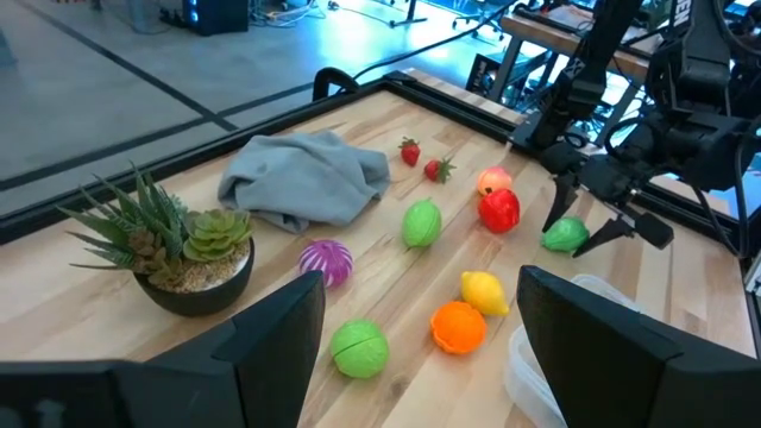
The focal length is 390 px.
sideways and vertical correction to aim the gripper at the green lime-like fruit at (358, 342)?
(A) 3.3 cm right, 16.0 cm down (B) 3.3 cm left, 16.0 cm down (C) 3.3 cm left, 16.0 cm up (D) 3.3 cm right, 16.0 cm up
(B) 3.3 cm left, 16.0 cm down
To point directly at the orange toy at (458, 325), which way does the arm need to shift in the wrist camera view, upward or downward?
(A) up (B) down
(B) down
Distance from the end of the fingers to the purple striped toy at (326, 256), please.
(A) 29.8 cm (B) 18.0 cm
(A) 29.8 cm
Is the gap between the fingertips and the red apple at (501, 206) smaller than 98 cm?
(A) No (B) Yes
(B) Yes
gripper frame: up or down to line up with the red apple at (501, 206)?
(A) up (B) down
(B) down
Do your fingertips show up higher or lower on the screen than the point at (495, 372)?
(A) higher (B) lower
(A) higher
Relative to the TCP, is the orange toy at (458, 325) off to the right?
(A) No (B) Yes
(B) Yes
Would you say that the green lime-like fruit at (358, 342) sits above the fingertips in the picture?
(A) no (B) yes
(A) no
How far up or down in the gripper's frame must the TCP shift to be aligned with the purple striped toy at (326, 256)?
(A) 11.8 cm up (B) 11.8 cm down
(B) 11.8 cm down
